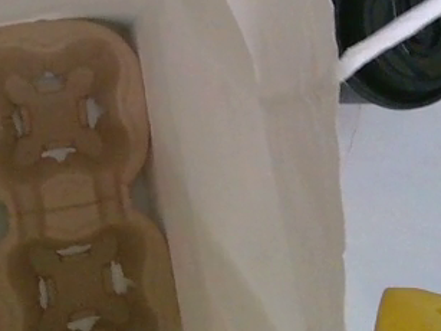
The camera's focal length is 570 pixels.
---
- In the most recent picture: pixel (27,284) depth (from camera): 34 centimetres
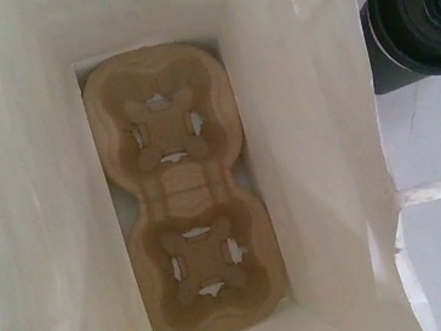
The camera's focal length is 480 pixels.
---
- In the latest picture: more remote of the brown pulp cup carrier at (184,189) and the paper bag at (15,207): the brown pulp cup carrier
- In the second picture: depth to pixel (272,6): 22 centimetres
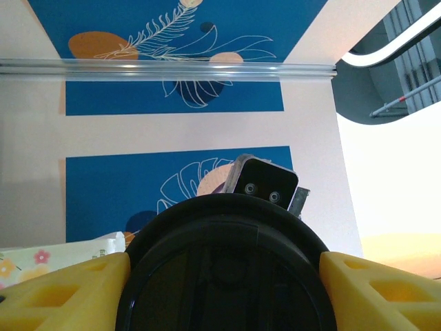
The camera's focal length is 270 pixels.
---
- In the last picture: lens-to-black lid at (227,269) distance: 8 centimetres
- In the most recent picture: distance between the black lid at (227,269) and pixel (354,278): 4 centimetres
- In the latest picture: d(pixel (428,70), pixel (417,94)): 19 centimetres
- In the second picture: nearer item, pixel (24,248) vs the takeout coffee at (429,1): pixel (24,248)
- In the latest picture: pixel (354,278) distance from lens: 7 centimetres
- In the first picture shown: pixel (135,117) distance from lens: 33 centimetres
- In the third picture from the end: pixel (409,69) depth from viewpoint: 30 centimetres
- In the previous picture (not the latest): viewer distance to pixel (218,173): 35 centimetres
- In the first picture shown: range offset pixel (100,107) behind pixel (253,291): 14 centimetres
